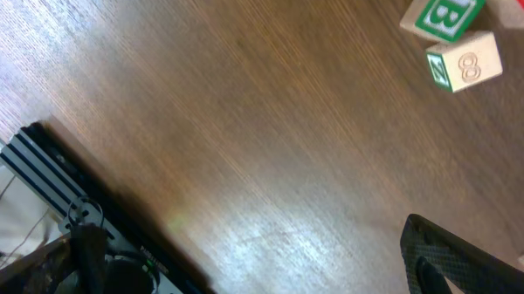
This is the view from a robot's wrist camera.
> To get the green block near column 455, row 5 out of the picture by the longest sideways route, do I slide it left or right?
left
> If you convert top-origin pixel y to y-up coordinates using y' = height - y, which has the smaller y', the green block near column 455, row 5 or the pale wooden block near column 465, row 61?
the pale wooden block
> If this photo were turned upside down, which would then appear lower in it: the pale wooden block near column 465, row 61 or the green block near column 455, row 5?
the green block
> Suppose the green block near column 455, row 5 is slid to the right in the camera's view while the gripper stays still. Relative to the gripper, is the green block near column 455, row 5 moving toward it or away from it?
away from it
